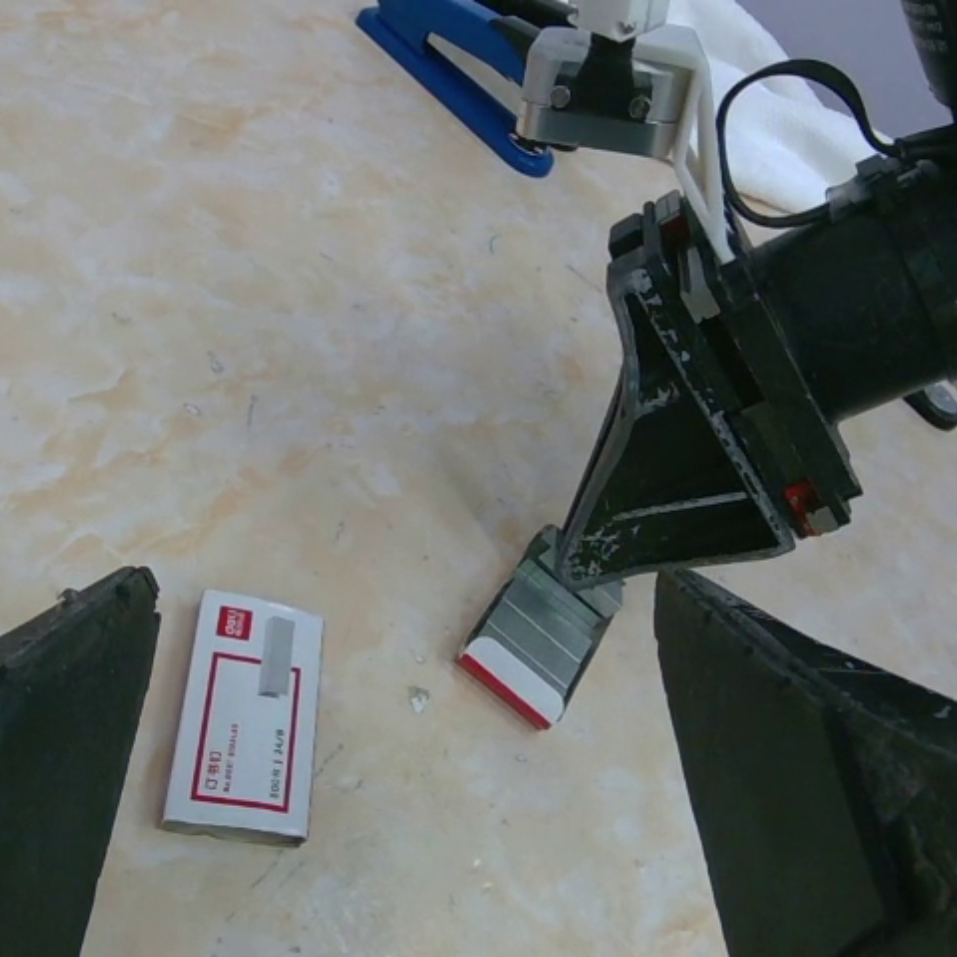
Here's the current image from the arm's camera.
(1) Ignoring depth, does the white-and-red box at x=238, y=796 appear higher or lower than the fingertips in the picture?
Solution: lower
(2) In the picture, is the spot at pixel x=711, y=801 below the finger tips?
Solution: yes
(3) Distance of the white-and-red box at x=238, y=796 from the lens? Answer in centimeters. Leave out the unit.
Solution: 22.8
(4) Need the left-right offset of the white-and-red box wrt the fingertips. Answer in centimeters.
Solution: left: 4.4
